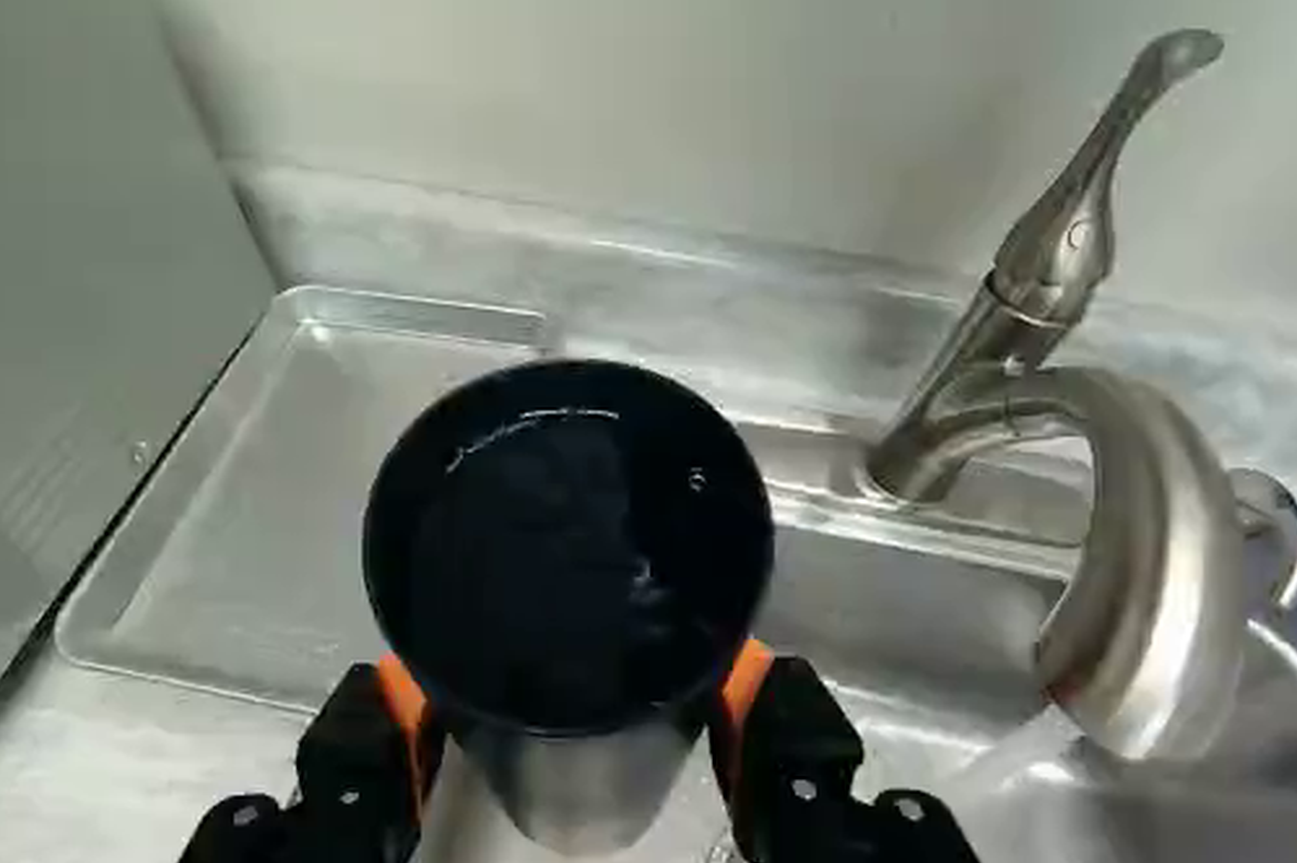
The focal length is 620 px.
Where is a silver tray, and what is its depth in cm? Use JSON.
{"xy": [224, 586], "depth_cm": 38.4}
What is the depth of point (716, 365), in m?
0.483
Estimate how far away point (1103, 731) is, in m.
0.177
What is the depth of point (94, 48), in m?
0.302
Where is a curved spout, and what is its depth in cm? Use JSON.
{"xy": [1144, 635], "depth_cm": 17.5}
